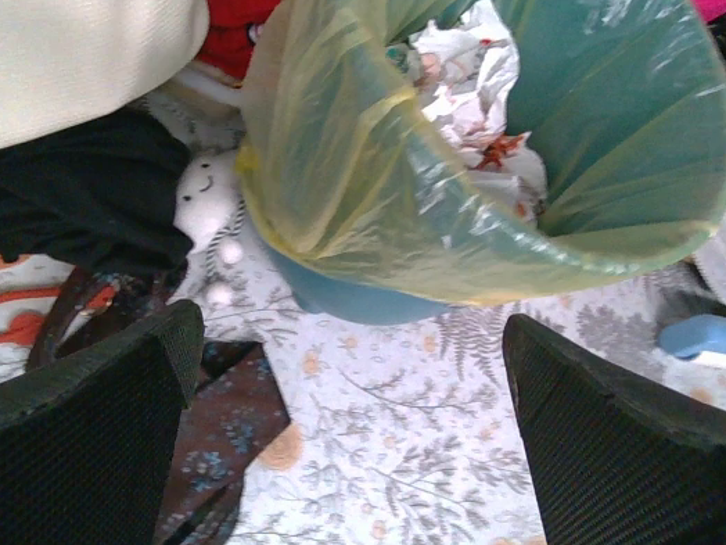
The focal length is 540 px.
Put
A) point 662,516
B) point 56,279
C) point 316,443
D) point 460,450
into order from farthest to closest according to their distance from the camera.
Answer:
1. point 460,450
2. point 316,443
3. point 56,279
4. point 662,516

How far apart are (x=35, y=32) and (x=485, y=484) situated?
18.71 inches

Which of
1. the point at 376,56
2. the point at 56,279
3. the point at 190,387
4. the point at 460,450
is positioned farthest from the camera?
the point at 460,450

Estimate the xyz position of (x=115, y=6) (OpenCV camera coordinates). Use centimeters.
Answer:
(-13.9, -15.0, 29.6)

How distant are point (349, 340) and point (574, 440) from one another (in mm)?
372

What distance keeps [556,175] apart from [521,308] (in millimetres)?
190

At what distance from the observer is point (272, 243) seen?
1.184 feet

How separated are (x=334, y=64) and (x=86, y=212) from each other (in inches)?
7.94

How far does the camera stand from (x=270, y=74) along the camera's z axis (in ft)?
0.937

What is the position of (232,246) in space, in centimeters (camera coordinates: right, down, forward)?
(-10.4, -2.1, 42.7)

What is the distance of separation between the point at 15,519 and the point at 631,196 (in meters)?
0.328

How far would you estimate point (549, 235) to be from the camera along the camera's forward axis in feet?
1.197

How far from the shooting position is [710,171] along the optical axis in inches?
11.62

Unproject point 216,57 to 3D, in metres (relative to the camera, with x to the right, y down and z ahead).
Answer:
(-0.106, -0.156, 0.385)

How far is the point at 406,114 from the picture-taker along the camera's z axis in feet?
0.653

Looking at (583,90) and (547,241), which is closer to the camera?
(547,241)

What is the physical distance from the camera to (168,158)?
0.394m

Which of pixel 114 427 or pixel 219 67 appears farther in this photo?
pixel 219 67

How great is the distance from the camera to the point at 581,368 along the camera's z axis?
103 mm

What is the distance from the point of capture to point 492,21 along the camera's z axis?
388mm

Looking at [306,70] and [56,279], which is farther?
[56,279]

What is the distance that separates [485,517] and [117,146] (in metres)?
0.422

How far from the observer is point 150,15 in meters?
0.299
